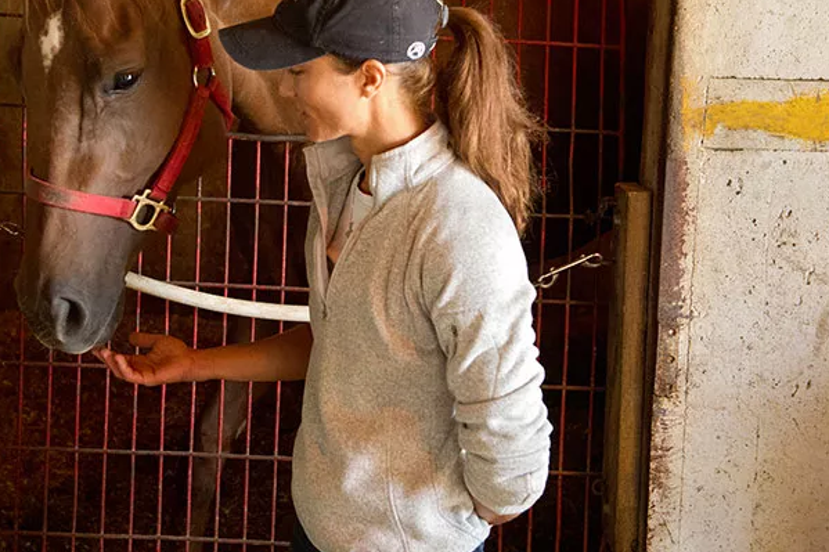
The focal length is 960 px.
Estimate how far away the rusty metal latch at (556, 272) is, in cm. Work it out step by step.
Opposite edges: (534, 285), (602, 256)
Actual size ≈ 19.3 cm
Apparent size = √((602 - 534)² + (285 - 256)²) = 74 px
Distance = focal length × actual size / apparent size = 960 × 19.3 / 74 = 250.4 cm
